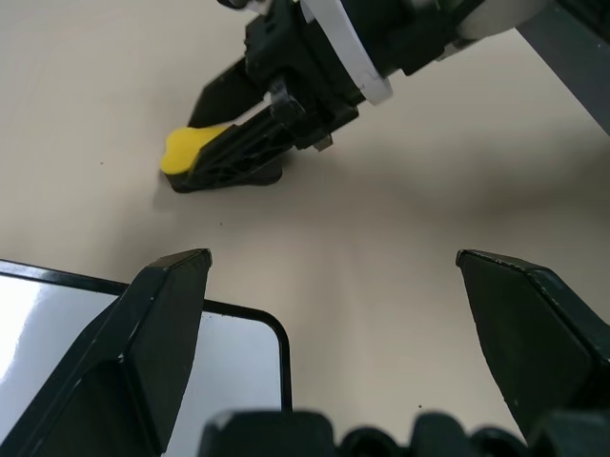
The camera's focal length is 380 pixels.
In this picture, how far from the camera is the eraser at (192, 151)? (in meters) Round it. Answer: It's about 0.21 meters away.
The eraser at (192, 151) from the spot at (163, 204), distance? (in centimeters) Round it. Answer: Just about 3 centimeters.
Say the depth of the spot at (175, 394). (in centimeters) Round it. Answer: Depth: 8 centimeters.
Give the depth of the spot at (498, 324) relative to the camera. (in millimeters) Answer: Maybe 83 millimeters.
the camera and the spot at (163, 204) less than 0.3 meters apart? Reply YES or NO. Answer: YES
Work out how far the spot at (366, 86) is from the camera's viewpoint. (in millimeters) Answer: It's 156 millimeters away.
